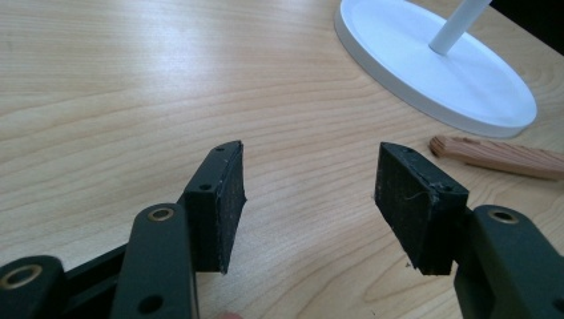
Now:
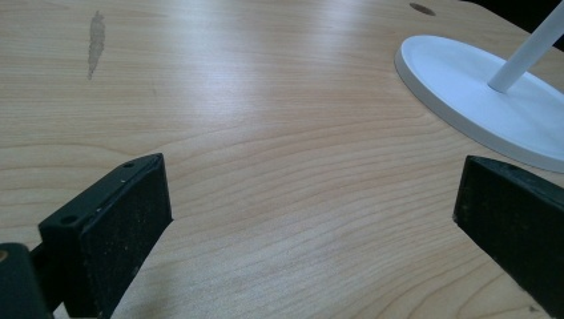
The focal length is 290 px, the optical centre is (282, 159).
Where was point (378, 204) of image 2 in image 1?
[291, 176]
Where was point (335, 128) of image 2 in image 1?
[252, 91]
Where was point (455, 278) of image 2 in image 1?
[368, 254]
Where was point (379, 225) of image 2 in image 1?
[289, 200]
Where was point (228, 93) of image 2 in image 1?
[119, 50]
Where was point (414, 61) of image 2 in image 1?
[353, 19]
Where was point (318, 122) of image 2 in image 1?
[232, 85]
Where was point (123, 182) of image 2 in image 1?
on the gripper
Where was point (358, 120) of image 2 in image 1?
[281, 82]
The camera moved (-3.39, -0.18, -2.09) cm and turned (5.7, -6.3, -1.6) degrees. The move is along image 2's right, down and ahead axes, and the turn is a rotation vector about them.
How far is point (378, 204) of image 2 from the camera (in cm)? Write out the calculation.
Match in image 1: (291, 176)
Lens distortion: small
Corrected for the turn = (291, 176) rotated by (-5.7, 6.3, 1.6) degrees = (323, 206)
Parallax in x = 323 - 378 = -55 px
Pixels from centre = 323 - 282 = 41 px
Depth = (focal length · move right - pixels from centre · move ahead) / parallax = (290 · (-3.39) - 41 · (-2.09)) / (-55) = (-983.1 - (-85.69)) / (-55) = -897.41 / (-55) = 16.3 cm
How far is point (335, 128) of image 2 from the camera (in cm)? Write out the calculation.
Match in image 1: (252, 91)
Lens distortion: small
Corrected for the turn = (252, 91) rotated by (-5.7, 6.3, 1.6) degrees = (286, 121)
Parallax in x = 286 - 335 = -49 px
Pixels from centre = 286 - 282 = 4 px
Depth = (focal length · move right - pixels from centre · move ahead) / parallax = (290 · (-3.39) - 4 · (-2.09)) / (-49) = (-983.1 - (-8.36)) / (-49) = -974.74 / (-49) = 19.9 cm
